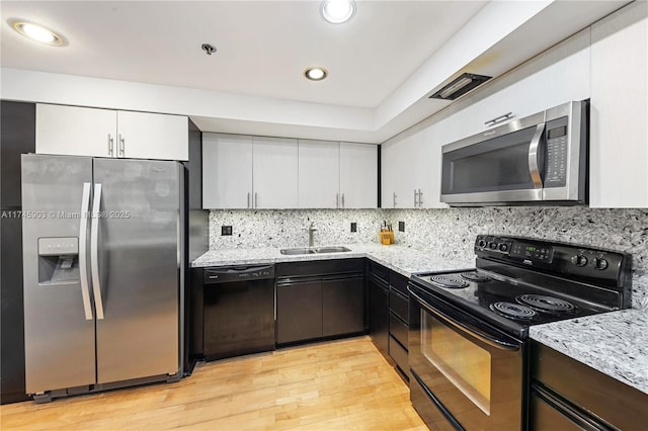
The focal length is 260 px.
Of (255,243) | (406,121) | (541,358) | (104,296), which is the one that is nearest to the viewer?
(541,358)

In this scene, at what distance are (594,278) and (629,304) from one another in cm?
16

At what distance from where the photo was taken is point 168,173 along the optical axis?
2049 mm

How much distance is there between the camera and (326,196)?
3051 millimetres

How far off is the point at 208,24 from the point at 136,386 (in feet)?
8.67

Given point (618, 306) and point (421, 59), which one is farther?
point (421, 59)

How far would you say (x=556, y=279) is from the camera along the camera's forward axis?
1.43 m

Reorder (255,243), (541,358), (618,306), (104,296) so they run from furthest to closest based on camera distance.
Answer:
(255,243), (104,296), (618,306), (541,358)

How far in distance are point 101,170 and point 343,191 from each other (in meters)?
2.21

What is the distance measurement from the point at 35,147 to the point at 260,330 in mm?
2265

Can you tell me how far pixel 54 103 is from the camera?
195 cm

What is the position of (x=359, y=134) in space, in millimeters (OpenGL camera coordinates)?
(382, 865, -2785)

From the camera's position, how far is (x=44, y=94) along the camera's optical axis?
6.33 feet

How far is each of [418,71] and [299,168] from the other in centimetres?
153

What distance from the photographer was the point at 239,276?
94.7 inches

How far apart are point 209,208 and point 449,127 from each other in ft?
7.73

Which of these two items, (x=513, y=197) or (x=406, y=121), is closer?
(x=513, y=197)

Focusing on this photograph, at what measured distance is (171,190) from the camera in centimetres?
205

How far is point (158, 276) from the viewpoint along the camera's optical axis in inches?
80.7

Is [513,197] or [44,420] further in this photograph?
[44,420]

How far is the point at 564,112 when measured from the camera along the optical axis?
3.75ft

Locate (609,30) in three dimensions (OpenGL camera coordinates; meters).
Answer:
(1.16, 0.75, -1.06)

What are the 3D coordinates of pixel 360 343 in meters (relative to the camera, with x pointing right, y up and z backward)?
(0.38, -1.32, -2.70)
